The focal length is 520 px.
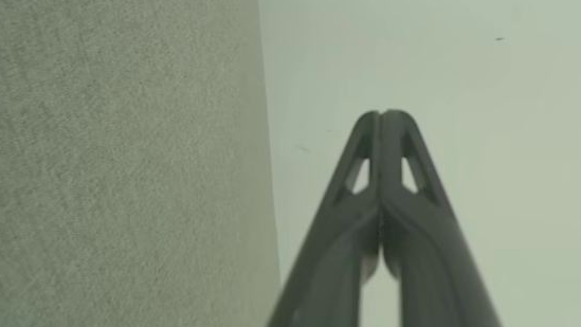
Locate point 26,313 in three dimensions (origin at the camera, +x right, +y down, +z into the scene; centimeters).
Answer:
(-7.3, 4.1, 16.6)

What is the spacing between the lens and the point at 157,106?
20.7cm

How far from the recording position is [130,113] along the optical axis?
7.50 inches

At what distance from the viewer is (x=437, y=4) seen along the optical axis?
1.598ft

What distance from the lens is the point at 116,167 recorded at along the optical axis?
7.48 inches

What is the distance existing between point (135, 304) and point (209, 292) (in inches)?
3.08

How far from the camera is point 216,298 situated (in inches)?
12.08

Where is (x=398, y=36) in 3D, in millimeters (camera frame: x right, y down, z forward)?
(109, -128, 508)

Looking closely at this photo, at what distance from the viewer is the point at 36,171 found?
15.6 centimetres

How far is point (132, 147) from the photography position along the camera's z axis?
0.20 m

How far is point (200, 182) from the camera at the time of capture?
0.26 m

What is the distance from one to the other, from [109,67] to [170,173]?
0.210 ft

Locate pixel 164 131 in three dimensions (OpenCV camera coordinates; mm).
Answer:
(-49, -13, 215)

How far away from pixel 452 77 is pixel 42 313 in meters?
0.44

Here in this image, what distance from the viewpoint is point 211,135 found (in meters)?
0.26
